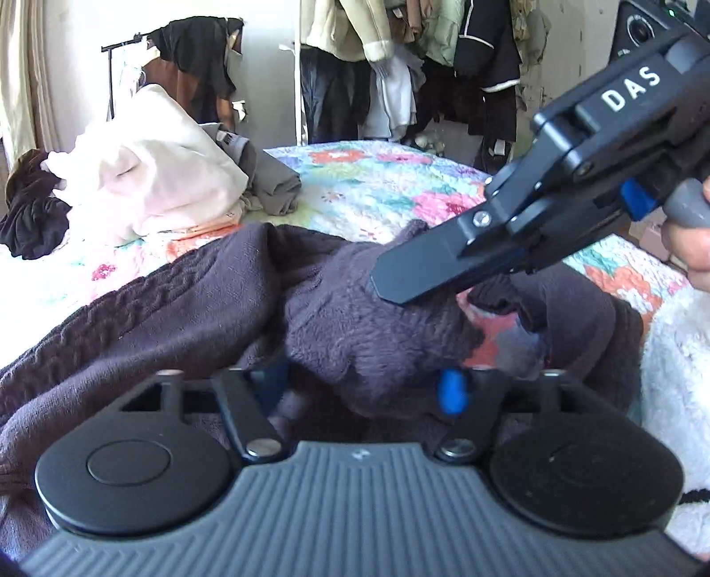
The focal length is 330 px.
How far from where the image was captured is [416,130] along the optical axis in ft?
5.331

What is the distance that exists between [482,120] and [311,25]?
1.069m

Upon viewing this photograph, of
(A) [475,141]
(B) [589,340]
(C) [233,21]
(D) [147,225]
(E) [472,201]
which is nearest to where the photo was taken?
(B) [589,340]

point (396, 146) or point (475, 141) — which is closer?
point (396, 146)

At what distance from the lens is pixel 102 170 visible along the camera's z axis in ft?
0.965

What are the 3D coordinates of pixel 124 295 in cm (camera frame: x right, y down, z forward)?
(-22.5, 2.0, 25.9)

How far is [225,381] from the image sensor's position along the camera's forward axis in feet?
0.291

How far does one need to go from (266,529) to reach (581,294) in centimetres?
28.2

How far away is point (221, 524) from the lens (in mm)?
39

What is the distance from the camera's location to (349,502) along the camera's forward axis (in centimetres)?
4.7

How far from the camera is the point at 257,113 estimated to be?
1.391 meters

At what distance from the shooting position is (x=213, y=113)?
1087 mm

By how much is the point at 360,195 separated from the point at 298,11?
1.098 metres

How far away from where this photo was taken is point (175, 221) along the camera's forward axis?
0.427m

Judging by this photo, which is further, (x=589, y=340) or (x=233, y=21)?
(x=233, y=21)

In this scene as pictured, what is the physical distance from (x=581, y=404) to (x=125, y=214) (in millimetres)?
557

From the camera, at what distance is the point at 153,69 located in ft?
2.953

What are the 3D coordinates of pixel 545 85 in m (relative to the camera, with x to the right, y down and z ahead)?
(1.529, -1.555, 2.079)

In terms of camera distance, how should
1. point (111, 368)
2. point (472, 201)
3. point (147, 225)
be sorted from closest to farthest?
point (111, 368) < point (147, 225) < point (472, 201)

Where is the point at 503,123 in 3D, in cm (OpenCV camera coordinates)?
(80.8, -84.6, 159.2)

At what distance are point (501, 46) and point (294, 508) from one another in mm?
1766

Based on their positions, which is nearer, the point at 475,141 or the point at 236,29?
the point at 236,29
